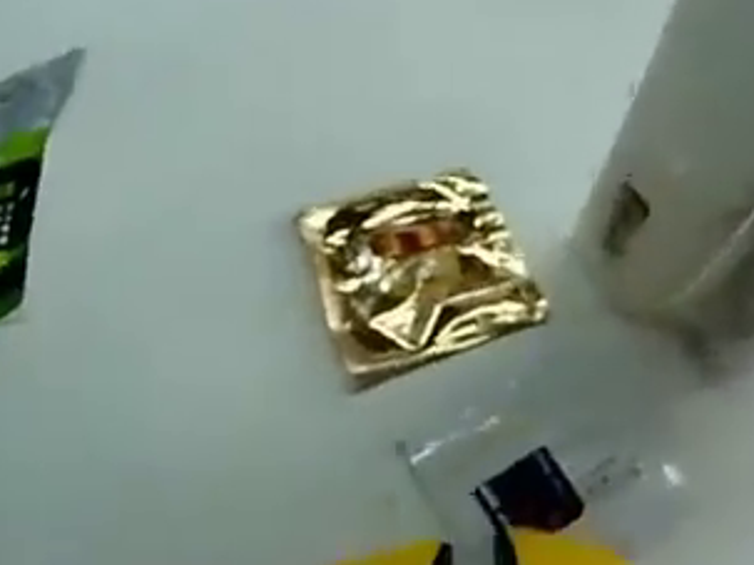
<question>Which direction, right or left, gets the tall white bottle over to the gold foil sachet?</question>
<answer>left</answer>
<question>Is the gold foil sachet over 10cm across? Write 1 for yes and 0 for no.</question>
<answer>0</answer>
<question>If the robot picked up the gold foil sachet and carried it to the tall white bottle, would that object end up farther from the camera or closer to it than where it started?</question>
<answer>closer</answer>
<question>To drag the gold foil sachet across to the tall white bottle, does it go up or down in the image?</question>
<answer>up</answer>
